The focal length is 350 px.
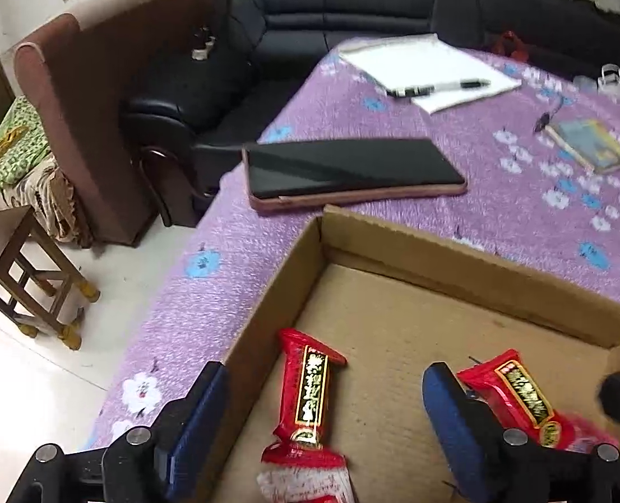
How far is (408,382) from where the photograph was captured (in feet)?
0.499

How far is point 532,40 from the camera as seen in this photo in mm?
899

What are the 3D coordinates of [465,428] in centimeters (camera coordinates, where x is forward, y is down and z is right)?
(7.4, 4.5, 4.0)

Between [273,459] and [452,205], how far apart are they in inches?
7.74

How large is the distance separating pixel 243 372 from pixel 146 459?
0.077 m

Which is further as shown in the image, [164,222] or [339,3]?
[164,222]

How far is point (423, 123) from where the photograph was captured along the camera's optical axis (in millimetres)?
303

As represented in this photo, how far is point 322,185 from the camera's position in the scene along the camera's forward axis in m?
0.220

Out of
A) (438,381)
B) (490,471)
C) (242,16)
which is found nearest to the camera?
(490,471)

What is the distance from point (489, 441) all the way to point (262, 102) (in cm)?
119.2

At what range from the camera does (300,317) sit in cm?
17.9

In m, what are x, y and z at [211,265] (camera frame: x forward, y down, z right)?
(0.200, 0.008, -0.059)

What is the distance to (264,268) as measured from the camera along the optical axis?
0.194 meters

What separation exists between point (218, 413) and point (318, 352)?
0.203 ft

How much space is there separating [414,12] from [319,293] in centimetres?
123.6

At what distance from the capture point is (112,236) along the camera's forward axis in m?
1.221

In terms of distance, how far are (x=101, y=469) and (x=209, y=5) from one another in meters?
1.649

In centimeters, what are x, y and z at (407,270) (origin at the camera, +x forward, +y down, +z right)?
(18.0, 1.0, 5.2)

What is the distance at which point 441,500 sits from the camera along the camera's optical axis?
4.47 inches

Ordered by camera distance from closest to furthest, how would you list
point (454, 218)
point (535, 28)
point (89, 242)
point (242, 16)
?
1. point (454, 218)
2. point (535, 28)
3. point (242, 16)
4. point (89, 242)

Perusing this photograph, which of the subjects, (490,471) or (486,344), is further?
(486,344)

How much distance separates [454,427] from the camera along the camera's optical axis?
0.079m

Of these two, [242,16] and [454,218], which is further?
[242,16]
